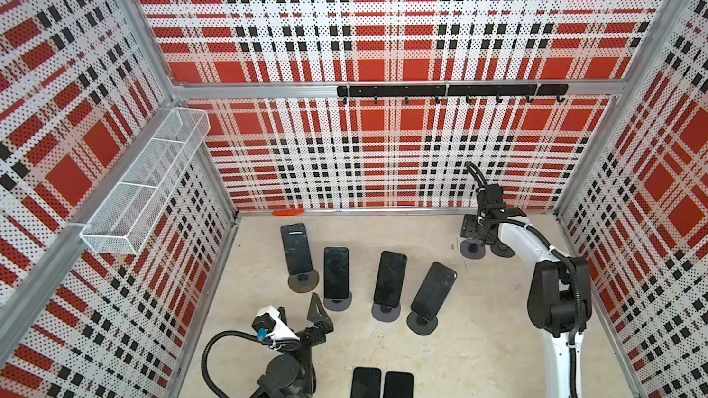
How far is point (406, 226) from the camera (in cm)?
122.0
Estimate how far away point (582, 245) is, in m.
1.164
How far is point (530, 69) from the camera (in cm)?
89.5
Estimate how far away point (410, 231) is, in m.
1.182
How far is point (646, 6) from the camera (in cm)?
78.7
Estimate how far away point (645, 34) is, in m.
0.830
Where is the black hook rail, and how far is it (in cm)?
(374, 92), 89.0 cm
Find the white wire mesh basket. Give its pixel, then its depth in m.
(118, 221), 0.695 m
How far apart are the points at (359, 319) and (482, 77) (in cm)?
72.8
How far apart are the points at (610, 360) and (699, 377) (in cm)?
20.6
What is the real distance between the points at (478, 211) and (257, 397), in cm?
62.8
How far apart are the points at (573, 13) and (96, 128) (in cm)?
105.2
